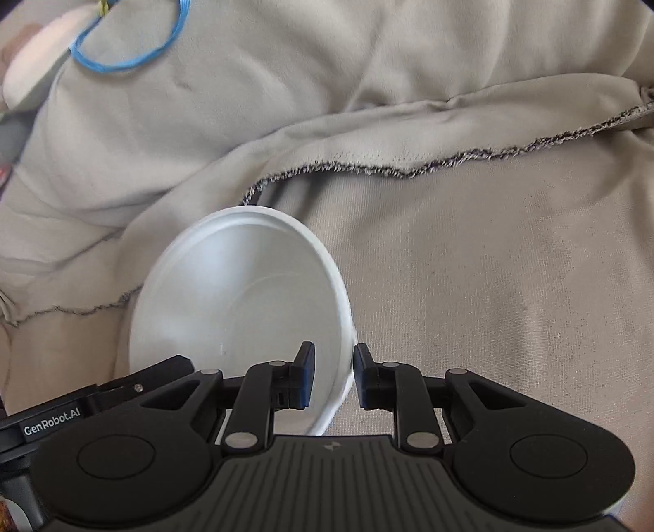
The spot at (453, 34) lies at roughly 0.20 m from the camera.
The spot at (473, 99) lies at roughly 0.26 m from the camera.
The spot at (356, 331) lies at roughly 0.20 m from the camera.
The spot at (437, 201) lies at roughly 0.22 m from the camera.
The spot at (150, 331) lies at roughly 0.15 m from the camera.
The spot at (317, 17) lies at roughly 0.20 m from the camera.
